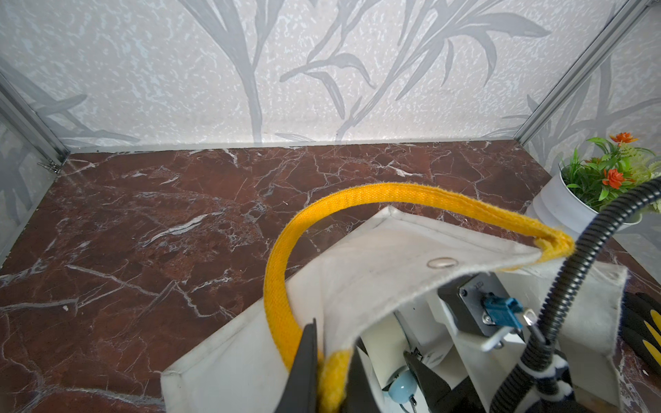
What is the distance between the surface at (172, 115) and the surface at (540, 61), measured point to point? Answer in a sentence. Answer: A straight line from the surface at (172, 115) to the surface at (540, 61) would be 87.5cm long.
Is the surface at (303, 64) nearer the camera than the surface at (275, 135), or is it the reverse? Answer in a sentence. Answer: Of the surface at (275, 135) and the surface at (303, 64), the one nearer the lens is the surface at (303, 64).
closer to camera: the surface at (94, 376) or the surface at (311, 76)? Answer in a sentence. Answer: Of the surface at (94, 376) and the surface at (311, 76), the lower depth value goes to the surface at (94, 376).
State how much farther from the camera the surface at (172, 115) is than the surface at (102, 299). Answer in a sentence. Answer: Taking the surface at (102, 299) as the reference, the surface at (172, 115) is farther away by 16.5cm.
If you stretched a string from the surface at (311, 76) straight to the surface at (275, 135), how long would it be? Answer in a sentence. Answer: The Euclidean distance from the surface at (311, 76) to the surface at (275, 135) measures 15.2cm.
